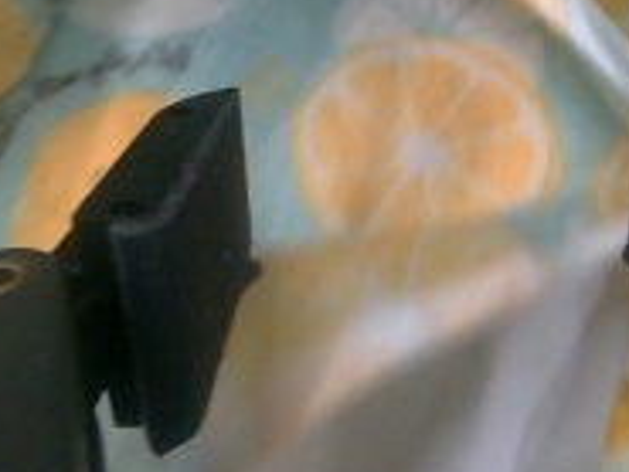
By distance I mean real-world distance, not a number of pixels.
Operator: What's the distance between the spot at pixel (x=355, y=83) and the spot at pixel (x=25, y=117)? No need to be exact. Don't use digits.
Robot: seven centimetres
Operator: What's the 3D distance the spot at pixel (x=399, y=269) to the spot at pixel (x=477, y=5)? No need to be exact. Don't use digits.
Robot: five centimetres
Operator: What depth would a depth sensor at the camera report for the spot at pixel (x=25, y=117)? No need to be exact. Don't use digits.
Robot: fifteen centimetres
